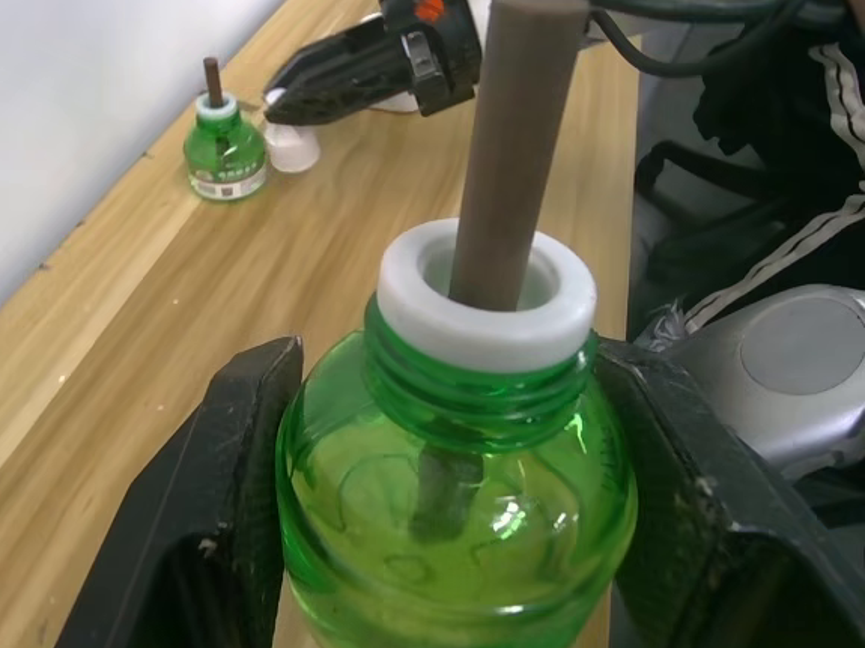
Who's closer to the camera, the white cap at pixel x=536, y=337 or the translucent green bottle at pixel x=224, y=149?

The white cap.

Does the translucent green bottle at pixel x=224, y=149 measure wider than 9 centimeters across?

No.

